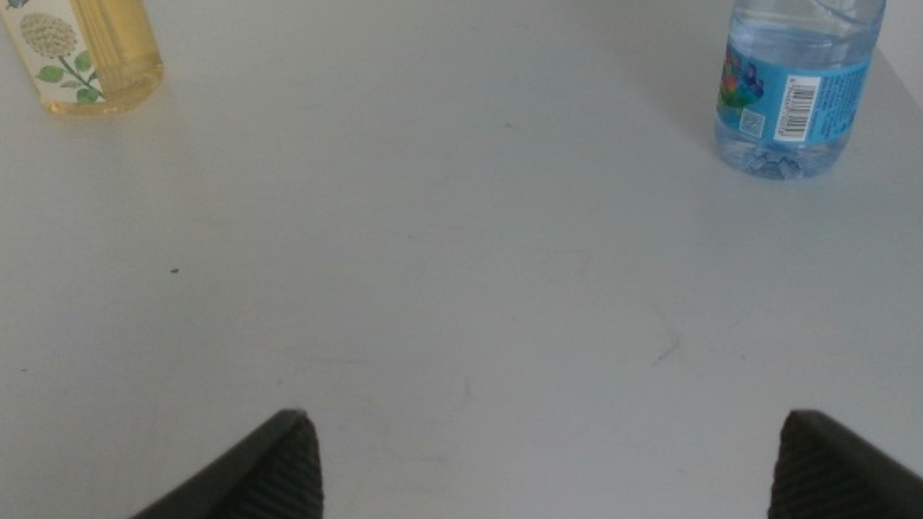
**Please give the horizontal and the vertical move that line up the jaws with the bottle at [809, 5]. Report lengths in centimeters. Count left and up as positive.**
(-11.6, 5.9)

**Find the depth of the bottle at [809, 5]. Report lengths in centimeters.**
31.7

